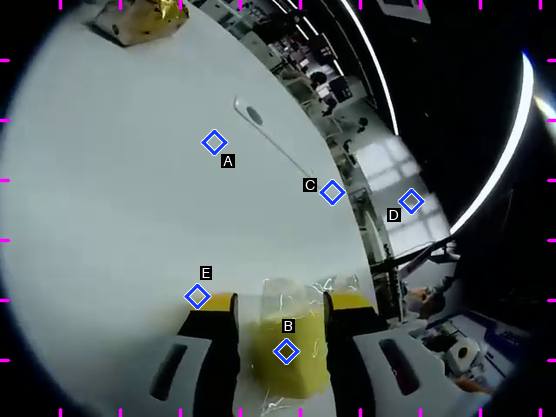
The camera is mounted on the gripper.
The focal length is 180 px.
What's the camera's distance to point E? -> 0.100 meters.
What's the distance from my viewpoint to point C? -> 0.572 meters.
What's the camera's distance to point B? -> 0.094 meters.
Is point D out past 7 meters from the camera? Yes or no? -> No.
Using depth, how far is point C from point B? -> 0.524 meters.
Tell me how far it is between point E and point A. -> 0.149 meters.
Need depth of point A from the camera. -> 0.177 meters.
